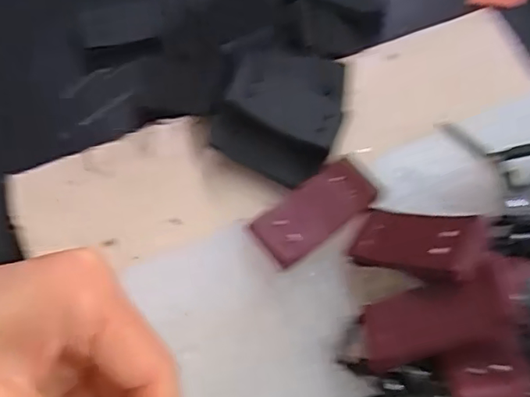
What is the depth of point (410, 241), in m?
0.233
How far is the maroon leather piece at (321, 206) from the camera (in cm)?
26.0
